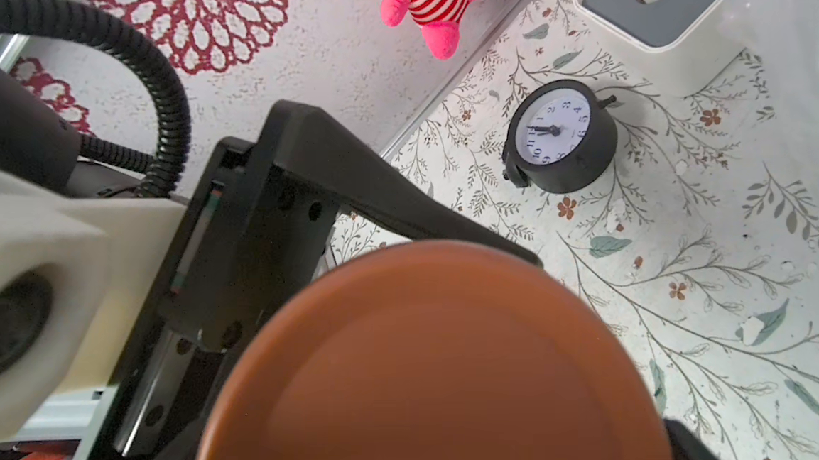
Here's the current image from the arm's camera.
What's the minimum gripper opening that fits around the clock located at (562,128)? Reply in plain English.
9.4cm

